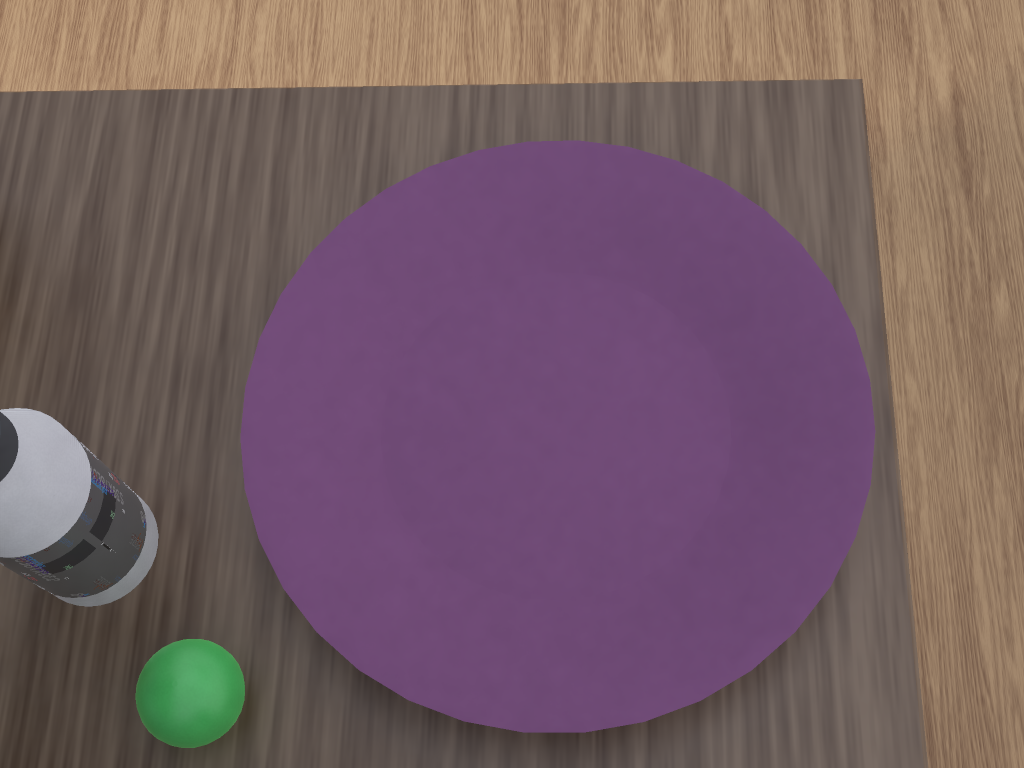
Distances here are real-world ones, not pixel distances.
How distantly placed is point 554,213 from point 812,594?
0.191m

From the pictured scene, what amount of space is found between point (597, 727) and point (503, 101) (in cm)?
28.3

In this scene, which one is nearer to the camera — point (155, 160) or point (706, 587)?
point (706, 587)

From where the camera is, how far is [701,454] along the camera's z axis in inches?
19.92

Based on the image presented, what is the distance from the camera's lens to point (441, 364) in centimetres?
52.8

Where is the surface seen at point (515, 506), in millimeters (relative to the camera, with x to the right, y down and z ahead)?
(1, 48, 502)

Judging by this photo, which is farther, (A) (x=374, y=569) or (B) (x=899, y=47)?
(B) (x=899, y=47)

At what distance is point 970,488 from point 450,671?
1.096m

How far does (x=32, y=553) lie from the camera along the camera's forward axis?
0.433 metres

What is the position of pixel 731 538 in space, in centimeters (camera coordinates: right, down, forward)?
(8.4, 5.9, 48.8)

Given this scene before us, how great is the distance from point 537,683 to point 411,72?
4.371 feet

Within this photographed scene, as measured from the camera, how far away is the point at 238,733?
0.479 meters

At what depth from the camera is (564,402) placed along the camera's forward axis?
51.8 centimetres

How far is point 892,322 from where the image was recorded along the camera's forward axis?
59.26 inches

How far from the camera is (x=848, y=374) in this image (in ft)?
1.624

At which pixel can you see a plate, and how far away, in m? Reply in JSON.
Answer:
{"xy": [557, 436], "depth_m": 0.512}

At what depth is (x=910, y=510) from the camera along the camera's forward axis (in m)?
1.418
